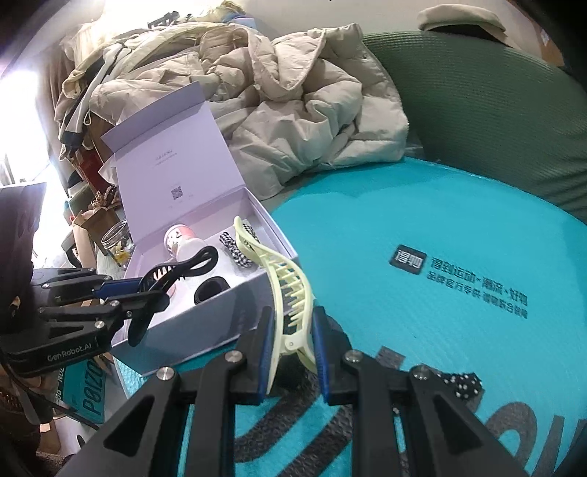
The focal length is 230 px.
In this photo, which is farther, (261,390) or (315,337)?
(315,337)

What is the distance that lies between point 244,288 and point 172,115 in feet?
1.32

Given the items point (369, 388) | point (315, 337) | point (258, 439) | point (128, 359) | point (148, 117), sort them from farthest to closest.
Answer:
point (148, 117)
point (128, 359)
point (258, 439)
point (315, 337)
point (369, 388)

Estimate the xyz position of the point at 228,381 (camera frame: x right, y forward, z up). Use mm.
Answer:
(-21, 66, -44)

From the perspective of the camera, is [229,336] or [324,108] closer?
[229,336]

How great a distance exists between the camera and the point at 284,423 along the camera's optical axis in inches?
5.73

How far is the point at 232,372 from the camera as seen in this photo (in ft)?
0.23

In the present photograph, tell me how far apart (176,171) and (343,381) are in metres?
0.40

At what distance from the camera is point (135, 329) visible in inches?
5.43

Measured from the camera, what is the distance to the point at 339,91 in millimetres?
339

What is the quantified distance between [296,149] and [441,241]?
0.963 ft

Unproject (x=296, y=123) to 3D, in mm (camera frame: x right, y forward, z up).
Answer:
(9, 363, 238)

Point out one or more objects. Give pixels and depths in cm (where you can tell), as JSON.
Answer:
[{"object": "polka-dot scrunchie", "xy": [462, 383], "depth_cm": 12.0}, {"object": "teal mat", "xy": [404, 220], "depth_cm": 28.5}, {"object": "beige puffy jacket", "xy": [294, 110], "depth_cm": 36.9}, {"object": "green couch", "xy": [495, 110]}, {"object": "box", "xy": [206, 319], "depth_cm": 18.2}]

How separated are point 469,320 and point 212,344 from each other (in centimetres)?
25.4

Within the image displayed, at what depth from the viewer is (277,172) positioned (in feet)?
1.37

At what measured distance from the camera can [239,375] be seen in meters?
0.07

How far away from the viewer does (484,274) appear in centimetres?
18.7

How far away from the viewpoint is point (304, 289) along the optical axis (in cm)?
12.7
